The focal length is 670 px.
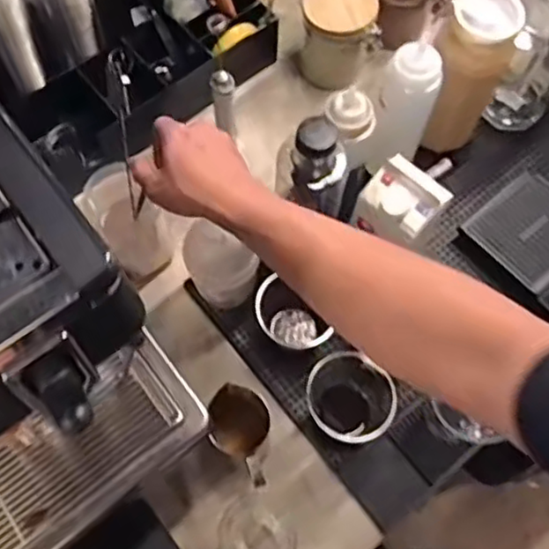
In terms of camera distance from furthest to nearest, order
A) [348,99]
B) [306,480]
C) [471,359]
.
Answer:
1. [306,480]
2. [348,99]
3. [471,359]

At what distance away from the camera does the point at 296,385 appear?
32.80 inches

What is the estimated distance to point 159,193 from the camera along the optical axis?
60.3cm

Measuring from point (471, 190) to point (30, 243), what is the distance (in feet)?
2.289

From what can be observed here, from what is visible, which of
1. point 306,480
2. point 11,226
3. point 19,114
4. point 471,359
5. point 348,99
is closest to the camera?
point 11,226

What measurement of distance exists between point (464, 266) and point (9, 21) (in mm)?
673

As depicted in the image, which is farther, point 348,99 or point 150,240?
point 150,240

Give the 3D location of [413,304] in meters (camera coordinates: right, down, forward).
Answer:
(0.091, 0.018, 0.461)

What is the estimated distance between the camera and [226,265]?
0.754 metres

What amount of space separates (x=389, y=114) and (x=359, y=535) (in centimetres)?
53.4

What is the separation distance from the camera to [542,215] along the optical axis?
0.901 metres

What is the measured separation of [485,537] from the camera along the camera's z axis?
1.450 m

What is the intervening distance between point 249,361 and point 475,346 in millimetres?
445

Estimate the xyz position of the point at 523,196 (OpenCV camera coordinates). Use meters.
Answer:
(0.322, -0.107, 0.905)

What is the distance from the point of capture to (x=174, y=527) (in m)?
0.787

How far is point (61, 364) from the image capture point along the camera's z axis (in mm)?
387

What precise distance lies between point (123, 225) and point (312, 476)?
1.250 feet

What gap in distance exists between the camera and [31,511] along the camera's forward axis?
2.070ft

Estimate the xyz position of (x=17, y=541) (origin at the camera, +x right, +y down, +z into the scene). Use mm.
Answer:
(-235, 240, 614)

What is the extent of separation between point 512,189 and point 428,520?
84.1cm

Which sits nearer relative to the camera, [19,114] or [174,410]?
[174,410]

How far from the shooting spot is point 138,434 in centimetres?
66.0

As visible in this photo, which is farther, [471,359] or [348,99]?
[348,99]
